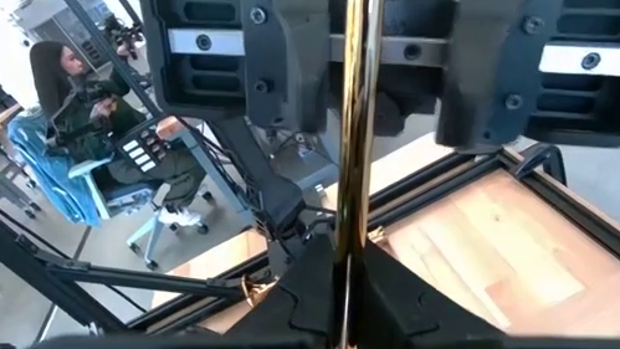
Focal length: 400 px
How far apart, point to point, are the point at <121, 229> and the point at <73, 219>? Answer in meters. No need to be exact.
about 0.9 m
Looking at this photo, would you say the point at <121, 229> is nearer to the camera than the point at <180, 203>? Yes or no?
no
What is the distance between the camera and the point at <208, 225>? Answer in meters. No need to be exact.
about 2.7 m
